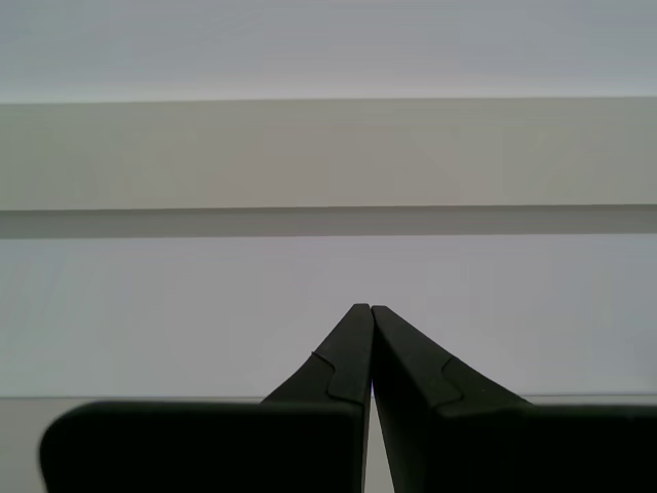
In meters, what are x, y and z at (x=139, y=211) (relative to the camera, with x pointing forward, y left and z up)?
(0.492, 0.244, 0.047)

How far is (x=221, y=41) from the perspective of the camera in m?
0.41

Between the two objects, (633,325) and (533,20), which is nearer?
(533,20)

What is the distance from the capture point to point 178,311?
1.753 feet

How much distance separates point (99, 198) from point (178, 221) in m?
0.09

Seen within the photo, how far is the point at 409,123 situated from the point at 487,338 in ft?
1.04

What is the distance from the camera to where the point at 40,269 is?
51.4cm

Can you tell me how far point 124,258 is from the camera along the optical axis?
511 mm

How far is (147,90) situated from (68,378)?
0.42m

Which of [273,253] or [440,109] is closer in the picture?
[440,109]

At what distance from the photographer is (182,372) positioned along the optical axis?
562mm

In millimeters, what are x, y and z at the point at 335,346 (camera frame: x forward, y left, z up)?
(78, 0, -19)

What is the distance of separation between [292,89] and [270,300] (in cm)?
26.5

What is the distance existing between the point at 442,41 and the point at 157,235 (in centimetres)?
40.3

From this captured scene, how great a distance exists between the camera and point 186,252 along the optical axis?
20.06 inches

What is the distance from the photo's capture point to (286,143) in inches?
16.80

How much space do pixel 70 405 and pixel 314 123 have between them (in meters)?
0.52

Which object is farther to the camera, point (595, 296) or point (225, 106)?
point (595, 296)

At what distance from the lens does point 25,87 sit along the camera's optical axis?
42.4 cm

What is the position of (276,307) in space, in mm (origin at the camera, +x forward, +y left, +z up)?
(534, 78, -79)

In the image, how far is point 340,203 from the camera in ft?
1.48
